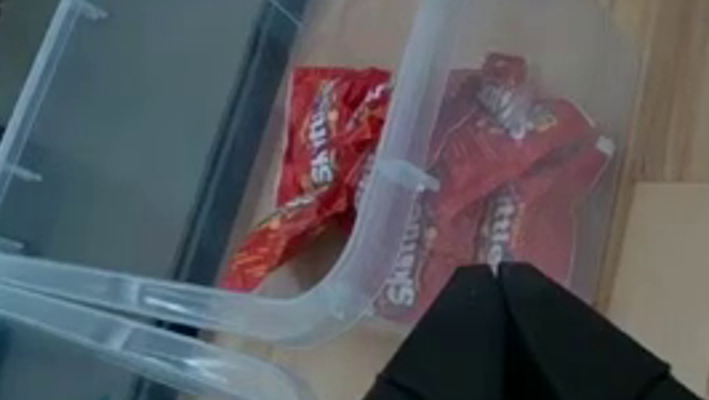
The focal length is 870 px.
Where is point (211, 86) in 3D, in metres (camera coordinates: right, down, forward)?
(-0.082, -0.066, 0.506)

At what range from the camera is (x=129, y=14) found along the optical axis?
43.4 centimetres

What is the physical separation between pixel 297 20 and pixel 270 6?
2.0 cm

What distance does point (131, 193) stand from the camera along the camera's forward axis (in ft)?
1.512

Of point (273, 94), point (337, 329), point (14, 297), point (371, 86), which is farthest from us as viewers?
point (273, 94)

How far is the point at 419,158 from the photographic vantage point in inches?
9.14

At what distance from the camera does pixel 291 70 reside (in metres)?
0.531

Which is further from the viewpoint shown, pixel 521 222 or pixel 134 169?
pixel 134 169

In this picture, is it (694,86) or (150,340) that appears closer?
(150,340)

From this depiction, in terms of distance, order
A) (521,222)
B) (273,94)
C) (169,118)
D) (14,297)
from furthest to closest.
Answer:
(273,94), (169,118), (14,297), (521,222)

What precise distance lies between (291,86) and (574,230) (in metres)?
0.211

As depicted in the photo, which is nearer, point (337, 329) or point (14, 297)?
point (337, 329)

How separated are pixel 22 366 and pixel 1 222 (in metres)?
0.065

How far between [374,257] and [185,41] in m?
0.287

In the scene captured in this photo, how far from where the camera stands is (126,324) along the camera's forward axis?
302mm

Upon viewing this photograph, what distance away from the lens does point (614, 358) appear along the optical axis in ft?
0.252

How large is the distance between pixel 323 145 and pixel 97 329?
0.175 metres

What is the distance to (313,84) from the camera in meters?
0.484

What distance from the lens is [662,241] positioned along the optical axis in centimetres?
32.6

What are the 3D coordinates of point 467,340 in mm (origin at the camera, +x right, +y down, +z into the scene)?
(11, 13, 82)

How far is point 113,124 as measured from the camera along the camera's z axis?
44.0 centimetres

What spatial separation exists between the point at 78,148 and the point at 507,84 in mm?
227

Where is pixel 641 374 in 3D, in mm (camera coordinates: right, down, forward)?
(25, 15, 73)
